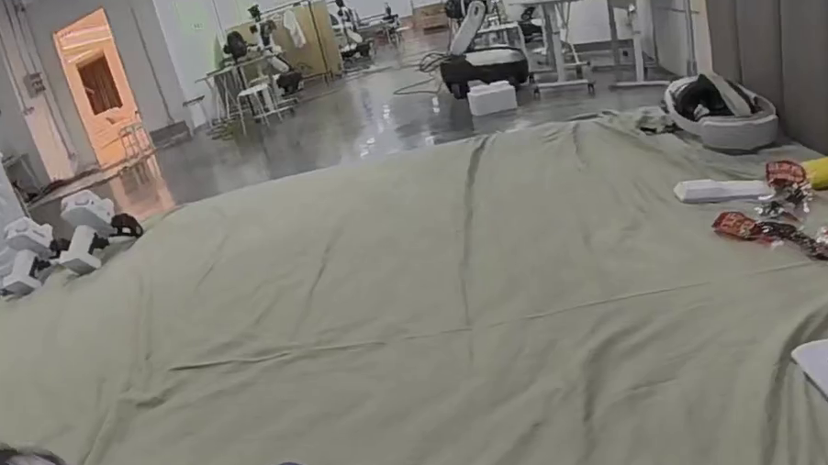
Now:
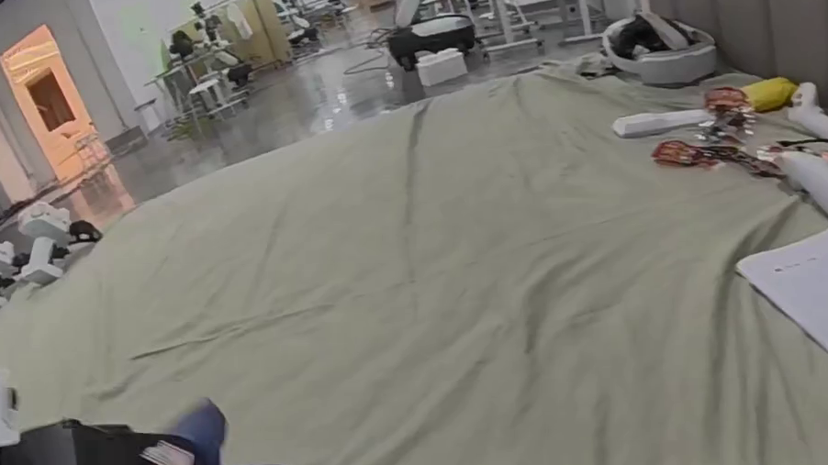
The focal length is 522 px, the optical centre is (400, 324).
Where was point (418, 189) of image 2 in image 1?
[476, 231]
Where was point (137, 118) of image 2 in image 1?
[183, 113]
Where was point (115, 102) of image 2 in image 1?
[163, 94]
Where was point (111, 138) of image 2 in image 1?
[156, 130]
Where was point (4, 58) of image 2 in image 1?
[58, 36]
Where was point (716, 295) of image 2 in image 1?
[770, 381]
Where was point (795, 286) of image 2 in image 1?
out of view
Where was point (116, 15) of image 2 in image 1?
[173, 8]
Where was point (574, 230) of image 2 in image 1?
[634, 296]
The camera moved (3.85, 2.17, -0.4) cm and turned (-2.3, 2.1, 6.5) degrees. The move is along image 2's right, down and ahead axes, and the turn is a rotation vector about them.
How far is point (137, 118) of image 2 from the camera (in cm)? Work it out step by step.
In image 1: (183, 113)
Lens distortion: too large to triangulate
Depth ≈ 611.3 cm
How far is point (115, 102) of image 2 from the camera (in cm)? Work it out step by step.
In image 1: (163, 94)
Lens distortion: too large to triangulate
Depth ≈ 600.2 cm
